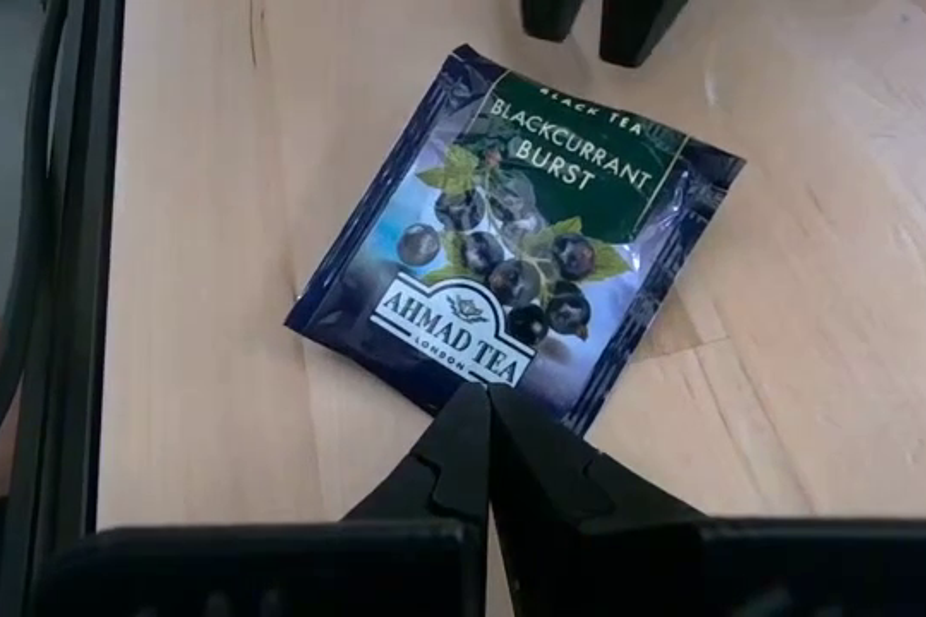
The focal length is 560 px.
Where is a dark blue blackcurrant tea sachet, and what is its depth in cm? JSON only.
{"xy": [493, 280], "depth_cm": 9.3}
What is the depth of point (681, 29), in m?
0.13
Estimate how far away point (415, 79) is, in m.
0.12
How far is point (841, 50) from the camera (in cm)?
11.8
